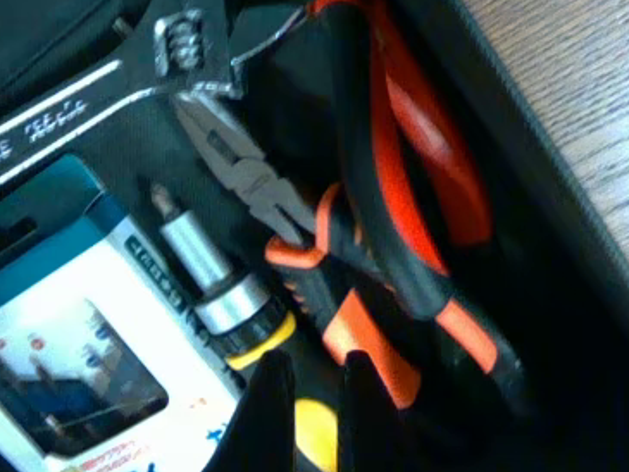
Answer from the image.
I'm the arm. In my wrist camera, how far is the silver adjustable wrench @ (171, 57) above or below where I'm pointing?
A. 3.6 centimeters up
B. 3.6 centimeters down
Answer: A
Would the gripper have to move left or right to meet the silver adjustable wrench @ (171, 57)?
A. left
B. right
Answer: A
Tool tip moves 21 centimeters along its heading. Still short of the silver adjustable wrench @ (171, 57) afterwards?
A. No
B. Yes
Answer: A
